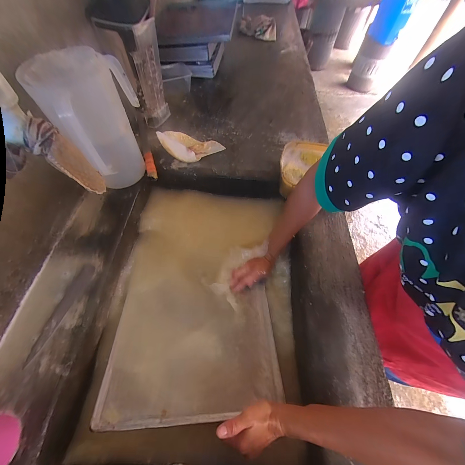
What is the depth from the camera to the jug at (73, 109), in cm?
49.3
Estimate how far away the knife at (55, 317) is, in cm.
42.0
